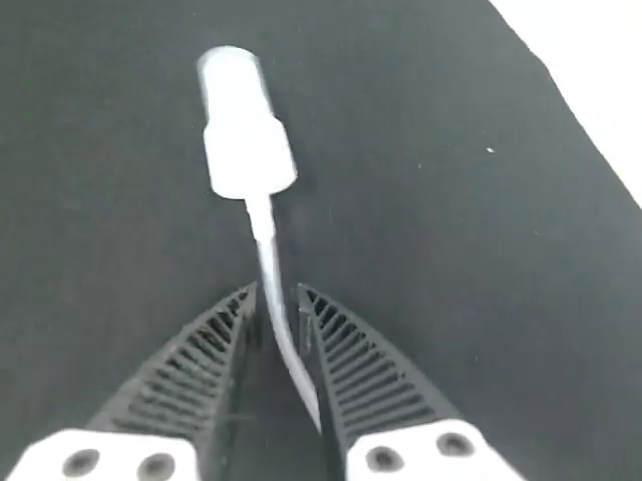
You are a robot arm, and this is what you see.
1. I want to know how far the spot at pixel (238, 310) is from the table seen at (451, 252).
Around 3.5 in.
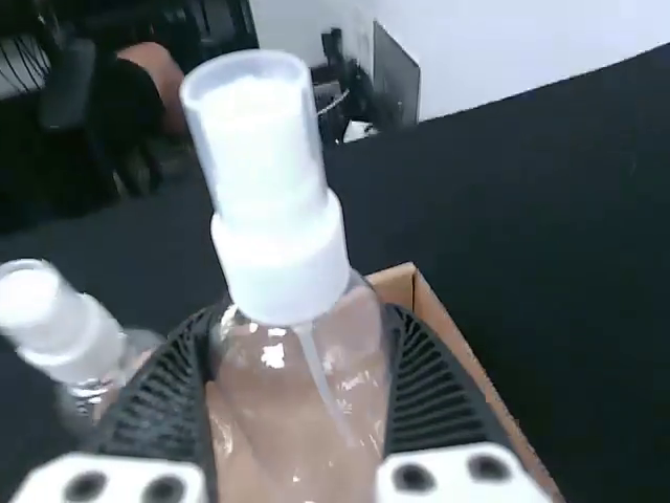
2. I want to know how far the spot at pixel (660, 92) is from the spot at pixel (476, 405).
Around 13.8 in.
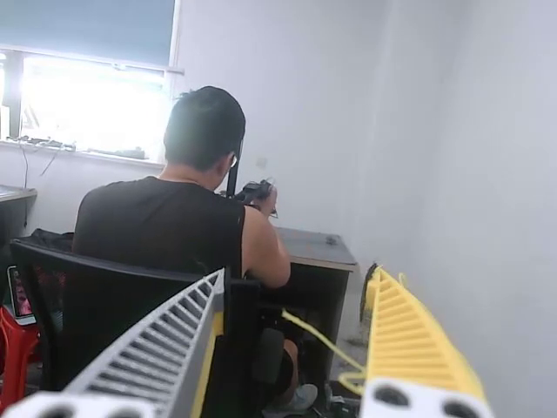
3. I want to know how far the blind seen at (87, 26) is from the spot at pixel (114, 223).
Around 60.8 in.
